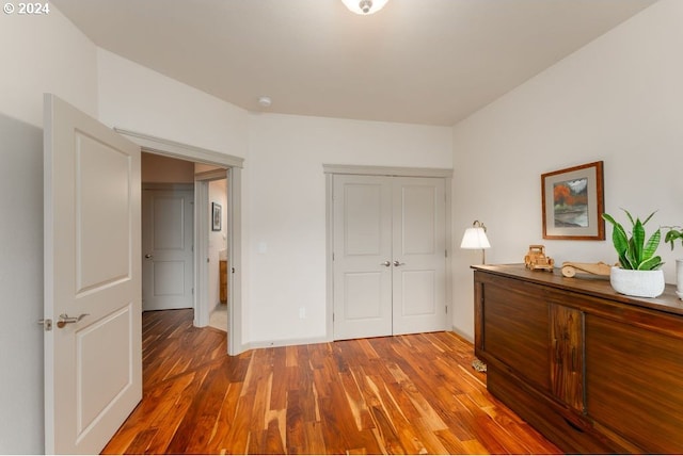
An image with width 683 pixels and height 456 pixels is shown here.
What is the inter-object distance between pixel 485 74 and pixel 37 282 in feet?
11.2

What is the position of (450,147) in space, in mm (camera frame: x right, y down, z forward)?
(1443, -1063, 3521)

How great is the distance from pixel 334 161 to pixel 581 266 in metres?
2.46

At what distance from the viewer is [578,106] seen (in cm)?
199

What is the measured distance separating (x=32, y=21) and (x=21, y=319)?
159 centimetres

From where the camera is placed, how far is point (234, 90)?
2.55 meters

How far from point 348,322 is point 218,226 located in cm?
261

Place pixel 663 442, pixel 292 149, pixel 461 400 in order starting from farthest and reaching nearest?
1. pixel 292 149
2. pixel 461 400
3. pixel 663 442

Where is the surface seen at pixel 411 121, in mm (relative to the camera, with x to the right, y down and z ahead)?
(876, -1331, 3348)

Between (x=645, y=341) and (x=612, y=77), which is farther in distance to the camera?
(x=612, y=77)

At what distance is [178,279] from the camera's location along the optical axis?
14.7ft

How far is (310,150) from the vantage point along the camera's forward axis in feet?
10.4

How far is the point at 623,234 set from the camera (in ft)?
4.31

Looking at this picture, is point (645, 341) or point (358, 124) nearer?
point (645, 341)

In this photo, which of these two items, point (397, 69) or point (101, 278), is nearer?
point (101, 278)

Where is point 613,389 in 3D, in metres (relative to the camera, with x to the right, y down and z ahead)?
(1.32, 0.79, 1.30)

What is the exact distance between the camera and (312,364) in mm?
2660

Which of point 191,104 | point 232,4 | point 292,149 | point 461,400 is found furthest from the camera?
point 292,149

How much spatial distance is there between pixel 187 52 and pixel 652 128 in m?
3.09

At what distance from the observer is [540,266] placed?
200 centimetres

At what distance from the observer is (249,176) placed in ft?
9.96

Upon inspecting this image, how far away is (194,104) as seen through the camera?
99.4 inches

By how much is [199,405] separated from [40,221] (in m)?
1.61
